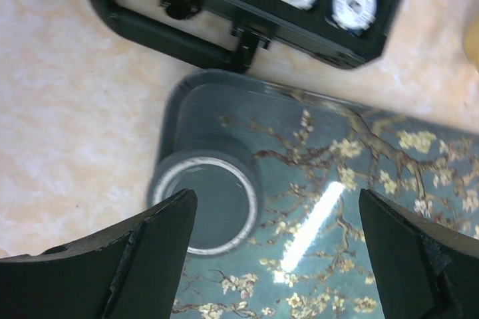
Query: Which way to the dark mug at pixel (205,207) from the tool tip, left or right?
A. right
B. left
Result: B
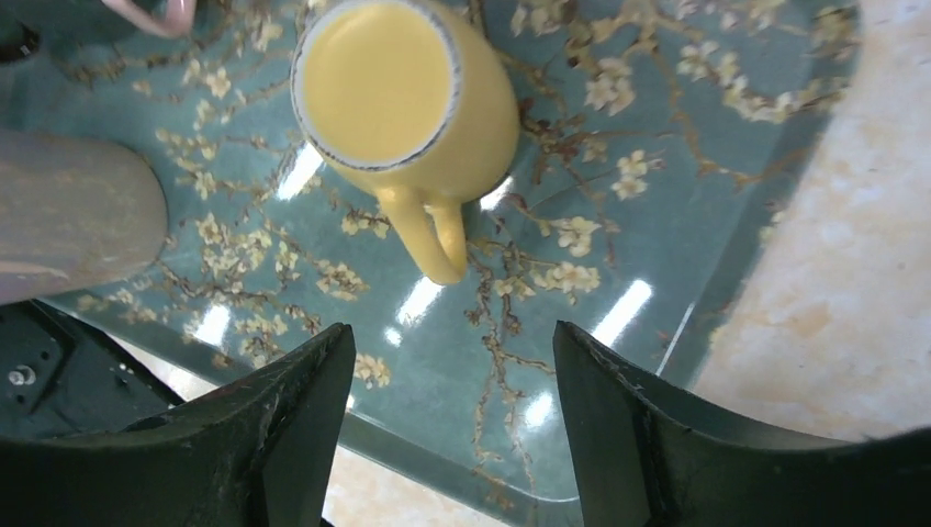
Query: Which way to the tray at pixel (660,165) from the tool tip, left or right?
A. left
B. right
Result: B
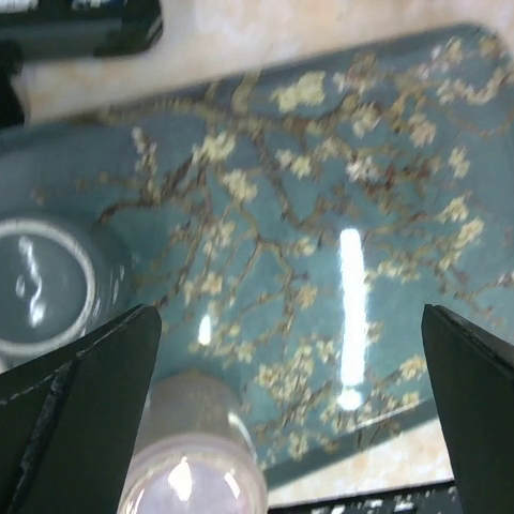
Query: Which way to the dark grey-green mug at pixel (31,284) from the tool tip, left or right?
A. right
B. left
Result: B
